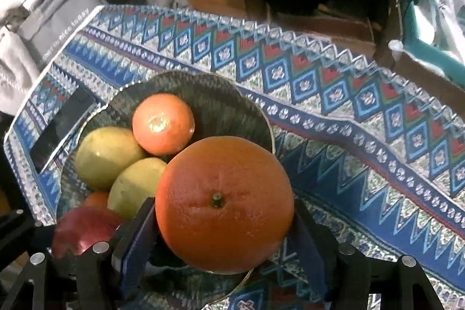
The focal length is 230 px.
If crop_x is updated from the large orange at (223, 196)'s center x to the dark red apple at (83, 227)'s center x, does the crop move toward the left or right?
Left.
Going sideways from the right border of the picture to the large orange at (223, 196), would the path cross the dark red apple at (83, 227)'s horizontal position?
No.
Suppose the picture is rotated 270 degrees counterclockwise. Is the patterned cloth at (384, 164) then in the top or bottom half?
Bottom.
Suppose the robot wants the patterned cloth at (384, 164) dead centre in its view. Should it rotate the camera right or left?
Right.
